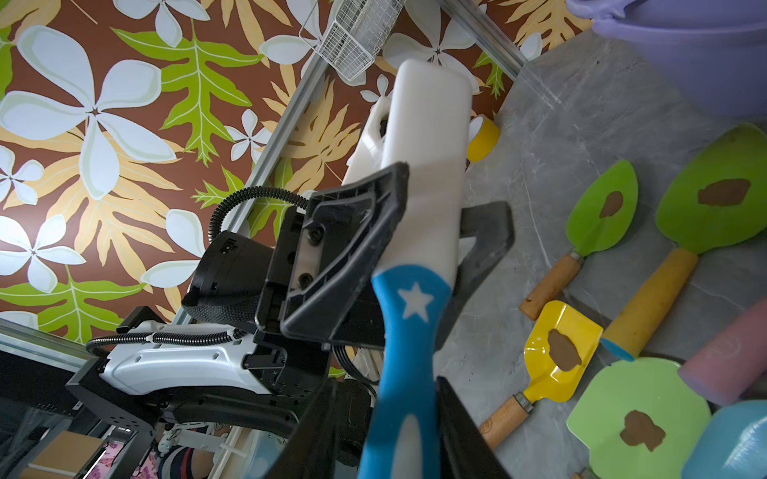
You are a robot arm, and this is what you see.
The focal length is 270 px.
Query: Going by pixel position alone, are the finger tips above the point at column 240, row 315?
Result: no
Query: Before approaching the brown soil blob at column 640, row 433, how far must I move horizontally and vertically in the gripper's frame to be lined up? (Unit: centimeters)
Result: right by 20.5 centimeters / down by 13.7 centimeters
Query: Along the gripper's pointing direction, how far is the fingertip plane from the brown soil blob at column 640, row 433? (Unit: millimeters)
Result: 66 millimeters
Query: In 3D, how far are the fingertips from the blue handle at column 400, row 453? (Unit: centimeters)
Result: 3.0 centimeters
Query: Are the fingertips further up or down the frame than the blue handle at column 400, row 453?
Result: up
